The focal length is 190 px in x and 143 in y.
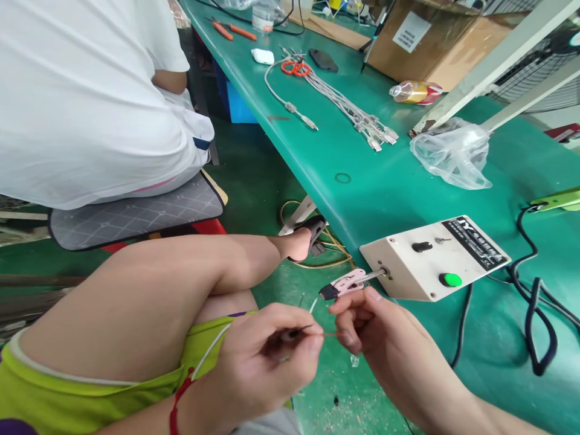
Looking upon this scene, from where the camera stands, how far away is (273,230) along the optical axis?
3.664ft

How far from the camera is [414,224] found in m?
0.310

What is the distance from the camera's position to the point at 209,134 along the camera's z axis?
0.514 meters

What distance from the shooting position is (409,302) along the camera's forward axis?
236 millimetres

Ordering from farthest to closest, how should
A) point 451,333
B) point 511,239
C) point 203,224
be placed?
point 203,224 > point 511,239 > point 451,333

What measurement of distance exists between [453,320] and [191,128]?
69.8 centimetres

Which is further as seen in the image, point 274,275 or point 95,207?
point 274,275

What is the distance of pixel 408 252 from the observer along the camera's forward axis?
0.657ft

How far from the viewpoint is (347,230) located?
0.281 m

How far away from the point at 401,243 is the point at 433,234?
56 millimetres

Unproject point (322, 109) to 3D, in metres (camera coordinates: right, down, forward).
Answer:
(0.078, -0.342, 0.446)

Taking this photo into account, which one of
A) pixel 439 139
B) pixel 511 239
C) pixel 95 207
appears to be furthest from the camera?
pixel 95 207

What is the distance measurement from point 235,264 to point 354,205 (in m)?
0.239

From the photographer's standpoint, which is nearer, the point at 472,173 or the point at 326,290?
the point at 326,290

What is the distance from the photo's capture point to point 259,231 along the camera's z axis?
113.2 cm

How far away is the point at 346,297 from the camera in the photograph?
0.194 meters

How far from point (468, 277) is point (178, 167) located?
56.5 cm

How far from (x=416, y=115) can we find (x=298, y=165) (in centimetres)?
58.8

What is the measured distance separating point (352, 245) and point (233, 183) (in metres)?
1.196

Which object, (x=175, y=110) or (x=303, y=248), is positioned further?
(x=303, y=248)

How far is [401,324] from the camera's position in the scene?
6.27 inches

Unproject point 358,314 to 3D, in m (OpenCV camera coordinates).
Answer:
(0.075, 0.140, 0.203)

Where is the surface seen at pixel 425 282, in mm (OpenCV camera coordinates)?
(138, 88, 184)
